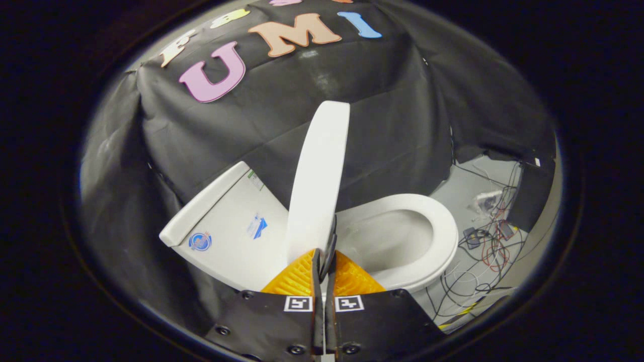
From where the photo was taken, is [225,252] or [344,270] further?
[225,252]

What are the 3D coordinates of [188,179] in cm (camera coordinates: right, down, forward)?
(-58.9, -4.1, 52.3)

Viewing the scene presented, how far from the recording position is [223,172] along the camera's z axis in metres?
0.581

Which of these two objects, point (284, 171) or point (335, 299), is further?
point (284, 171)

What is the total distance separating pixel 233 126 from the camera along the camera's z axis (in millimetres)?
528

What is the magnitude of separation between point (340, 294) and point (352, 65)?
80.6cm

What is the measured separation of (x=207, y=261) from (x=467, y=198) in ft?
3.615

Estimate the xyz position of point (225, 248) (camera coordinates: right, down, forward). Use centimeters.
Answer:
(-21.7, 14.9, 28.3)

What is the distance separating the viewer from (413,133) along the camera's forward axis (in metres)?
0.714

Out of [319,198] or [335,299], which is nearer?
[335,299]

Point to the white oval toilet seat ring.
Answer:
[443, 226]

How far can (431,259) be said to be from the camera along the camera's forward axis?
249 mm

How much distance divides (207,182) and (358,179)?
67.4 cm

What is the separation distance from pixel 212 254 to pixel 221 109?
0.590 m

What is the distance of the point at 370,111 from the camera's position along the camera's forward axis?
0.627 m

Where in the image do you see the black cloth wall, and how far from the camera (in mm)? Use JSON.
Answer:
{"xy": [392, 125], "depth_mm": 677}

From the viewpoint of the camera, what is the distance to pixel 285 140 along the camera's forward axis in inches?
23.76

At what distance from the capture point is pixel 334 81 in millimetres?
537

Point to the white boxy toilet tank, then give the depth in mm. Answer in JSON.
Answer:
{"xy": [221, 226], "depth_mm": 300}

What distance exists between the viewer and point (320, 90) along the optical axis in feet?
1.789
